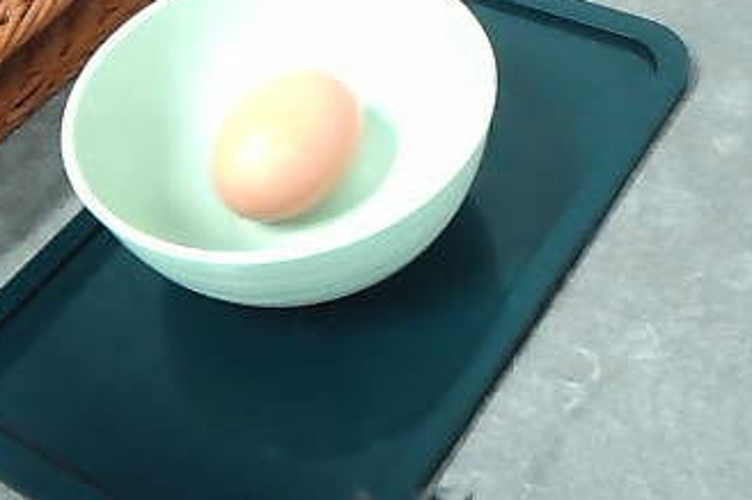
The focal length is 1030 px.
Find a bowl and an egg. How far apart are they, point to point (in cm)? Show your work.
Bowl: pixel (363, 19), depth ≈ 35.6 cm
Egg: pixel (287, 143), depth ≈ 34.0 cm
Gap across the image ≈ 5.1 cm
Depth gap = 35.6 - 34.0 = 1.6 cm
Straight-line distance = √(gap across the image² + depth gap²) = √(5.1² + 1.6²) = 5.3 cm
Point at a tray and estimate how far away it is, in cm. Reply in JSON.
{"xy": [191, 430], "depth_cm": 31.7}
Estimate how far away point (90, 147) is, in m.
0.32
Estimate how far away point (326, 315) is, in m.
0.34
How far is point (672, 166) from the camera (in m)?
0.36
